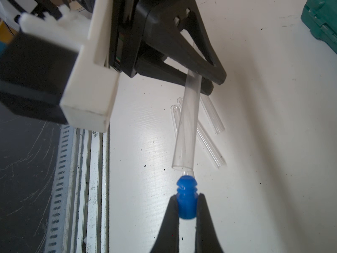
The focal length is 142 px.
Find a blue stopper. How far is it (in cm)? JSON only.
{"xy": [185, 188], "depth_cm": 8.5}
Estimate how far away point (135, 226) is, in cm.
24.1
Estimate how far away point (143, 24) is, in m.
0.102
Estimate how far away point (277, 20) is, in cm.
30.8
